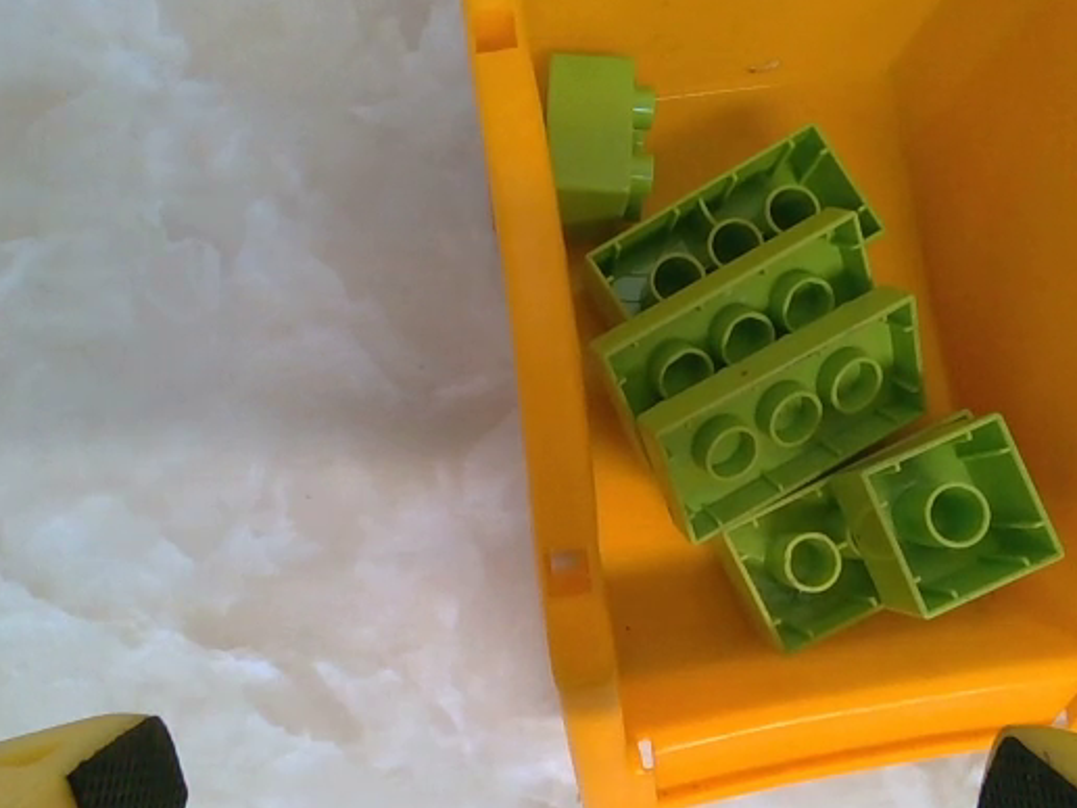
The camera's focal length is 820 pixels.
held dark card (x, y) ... held dark card not found
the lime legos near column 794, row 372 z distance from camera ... 17.8 cm
